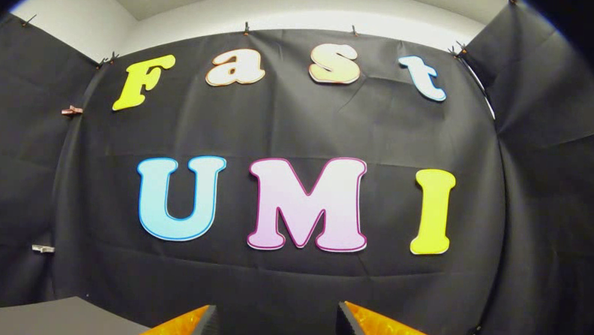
z offset pixel x=89, y=157 from pixel x=291, y=175: 21.4 cm
depth reading for pixel x=417, y=85: 86.8 cm
depth reading for pixel x=324, y=200: 72.1 cm
pixel x=472, y=178 camera depth: 74.1 cm
foreground pick, pixel x=139, y=174 vs pixel x=361, y=221: pixel x=361, y=221
